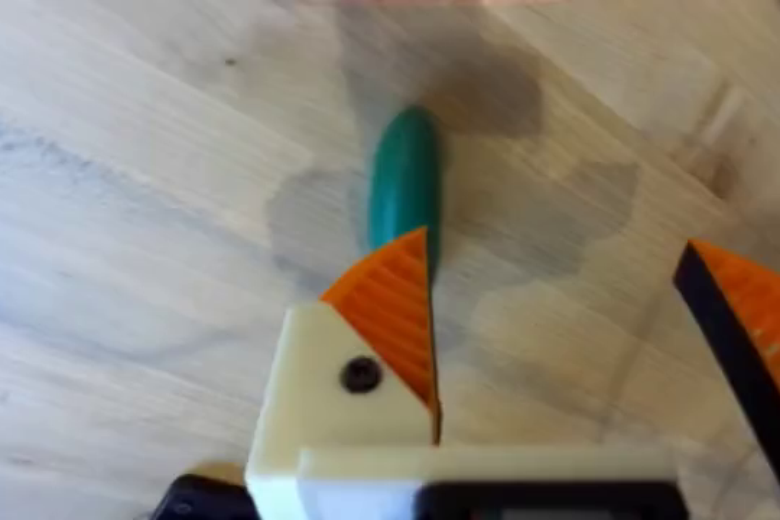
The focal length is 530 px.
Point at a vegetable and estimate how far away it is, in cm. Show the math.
Location: (403, 171)
Edge pixels: (369, 187), (441, 187)
Span in the image = 441 - 369 = 72 px
True span: about 3.2 cm
Distance from the camera = focal length * true span / span in the image = 530 * 3.2 / 72 = 23.6 cm
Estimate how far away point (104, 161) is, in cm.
22.0
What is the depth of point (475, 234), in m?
0.269
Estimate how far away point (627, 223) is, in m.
0.287
